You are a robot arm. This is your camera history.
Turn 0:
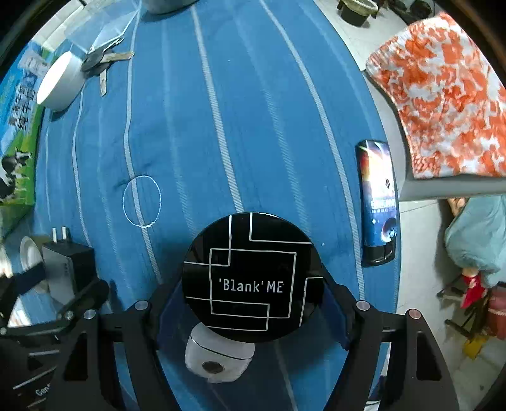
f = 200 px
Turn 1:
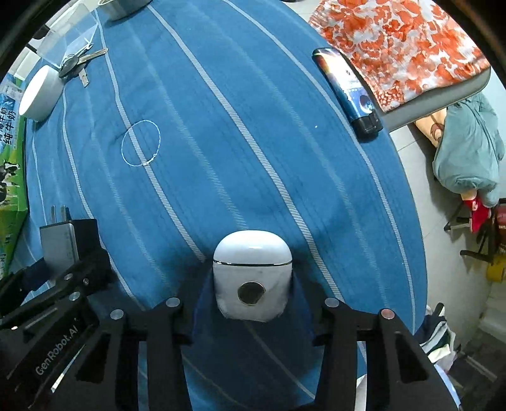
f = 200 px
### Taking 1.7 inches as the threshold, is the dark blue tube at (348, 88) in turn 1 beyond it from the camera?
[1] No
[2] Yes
2

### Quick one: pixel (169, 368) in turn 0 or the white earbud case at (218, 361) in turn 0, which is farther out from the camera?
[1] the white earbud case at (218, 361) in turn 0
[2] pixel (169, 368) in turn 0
2

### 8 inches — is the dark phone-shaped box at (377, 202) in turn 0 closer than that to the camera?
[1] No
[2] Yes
2

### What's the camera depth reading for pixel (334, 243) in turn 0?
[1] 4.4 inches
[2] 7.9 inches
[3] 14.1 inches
1

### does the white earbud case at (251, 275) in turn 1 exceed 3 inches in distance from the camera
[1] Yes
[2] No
1

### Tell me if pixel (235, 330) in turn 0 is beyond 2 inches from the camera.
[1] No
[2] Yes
2

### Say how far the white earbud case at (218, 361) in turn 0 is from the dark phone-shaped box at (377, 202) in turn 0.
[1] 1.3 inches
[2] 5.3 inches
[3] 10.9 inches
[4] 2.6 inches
2

